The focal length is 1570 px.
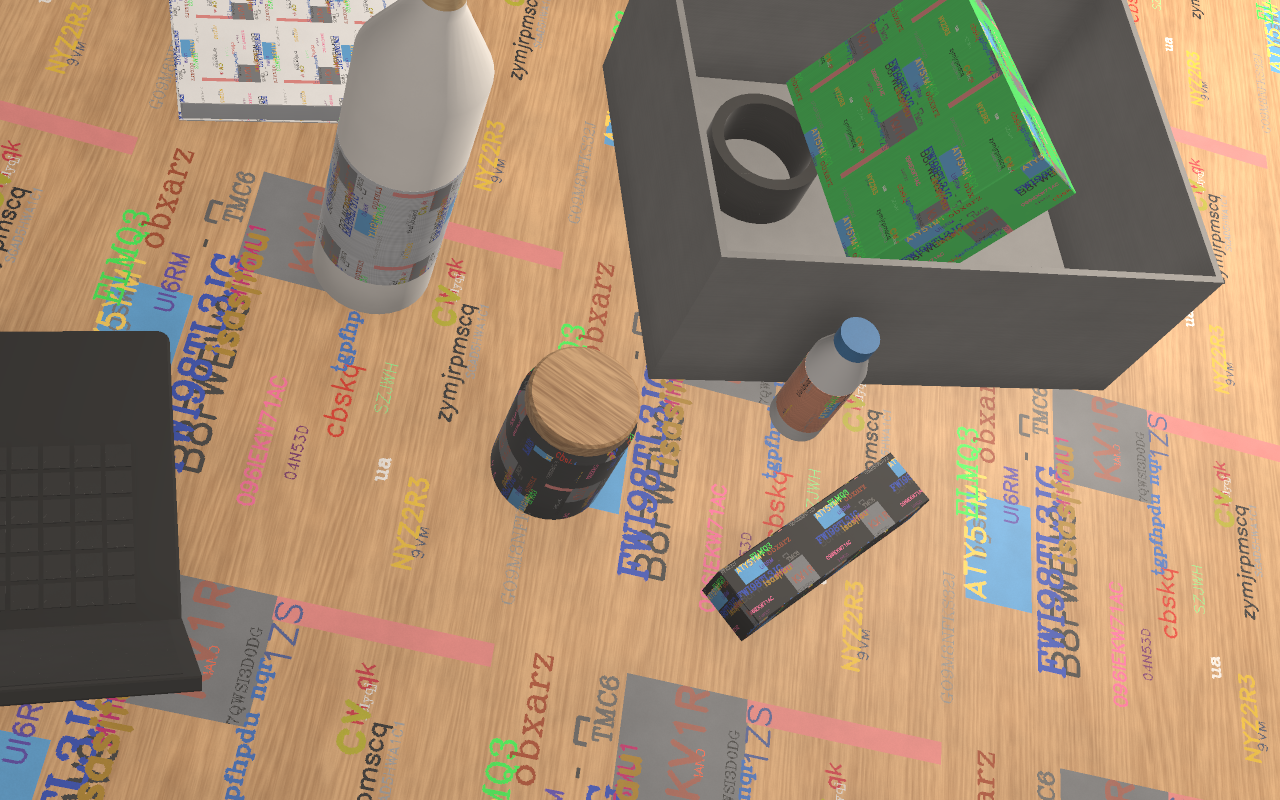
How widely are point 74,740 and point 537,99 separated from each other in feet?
2.033

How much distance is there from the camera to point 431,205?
3.417 ft

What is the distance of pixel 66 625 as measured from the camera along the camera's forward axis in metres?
0.968

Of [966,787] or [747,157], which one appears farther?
[747,157]

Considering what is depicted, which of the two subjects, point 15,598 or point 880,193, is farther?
point 880,193

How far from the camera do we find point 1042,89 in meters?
1.400

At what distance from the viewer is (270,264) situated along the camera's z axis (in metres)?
1.143

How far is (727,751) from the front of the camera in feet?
3.497

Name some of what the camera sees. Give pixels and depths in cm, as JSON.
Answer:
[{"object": "jar", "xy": [565, 432], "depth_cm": 101.4}, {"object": "box", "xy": [814, 546], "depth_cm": 111.8}]

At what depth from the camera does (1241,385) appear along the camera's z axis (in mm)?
1360

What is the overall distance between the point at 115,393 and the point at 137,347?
1.50 inches

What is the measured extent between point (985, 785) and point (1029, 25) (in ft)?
2.103

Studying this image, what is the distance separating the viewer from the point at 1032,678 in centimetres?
116.1

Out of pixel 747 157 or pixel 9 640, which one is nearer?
pixel 9 640

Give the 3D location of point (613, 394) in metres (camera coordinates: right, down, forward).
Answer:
(-0.018, -0.004, 1.038)

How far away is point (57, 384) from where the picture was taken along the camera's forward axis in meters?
1.040

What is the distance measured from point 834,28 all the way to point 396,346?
46.6cm

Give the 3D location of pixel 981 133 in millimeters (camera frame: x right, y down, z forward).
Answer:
(247, -193, 1138)
